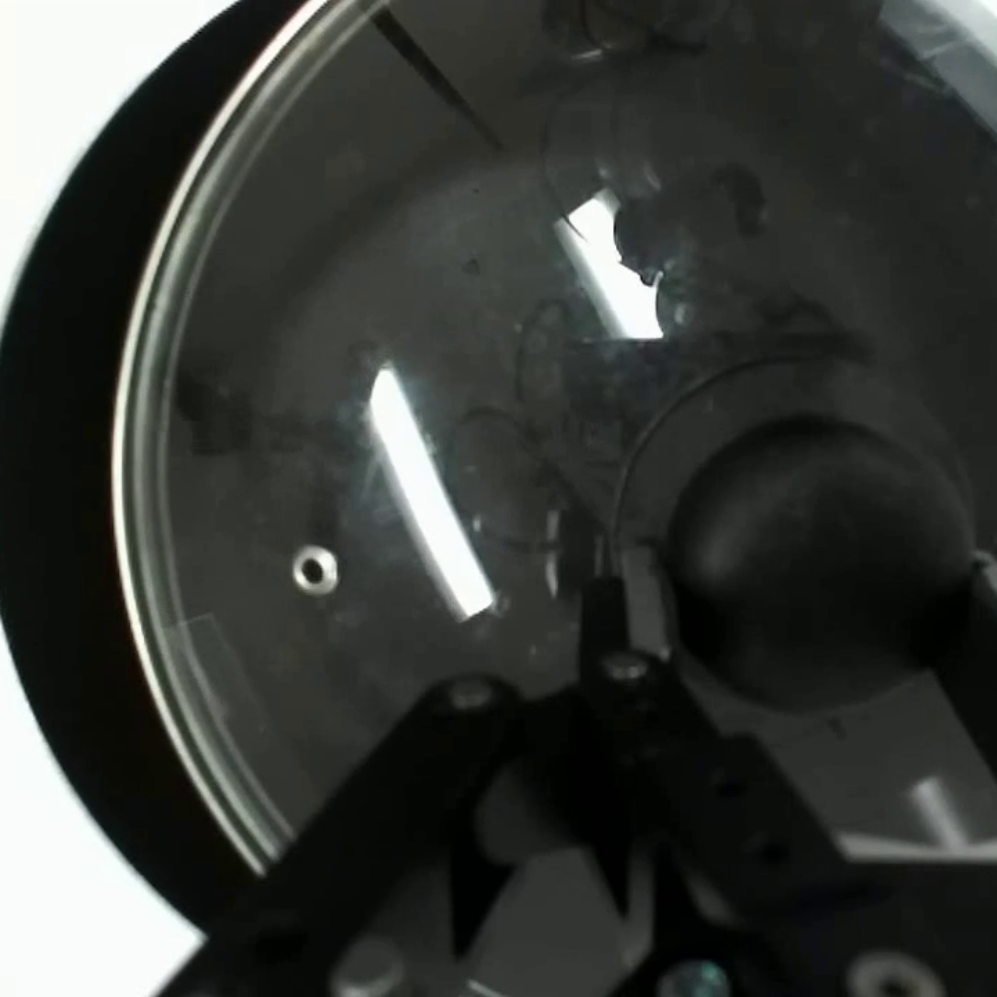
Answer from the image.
**0.9 inches wide hole, the knob pass or not**
Nope

**How far does the camera sit from the knob? Report lengths in inches.**
Roughly 6.2 inches

**How far apart, point to point, are the knob at (820, 506) and the pot at (53, 457)? Report lengths in inches.**
Roughly 6.5 inches

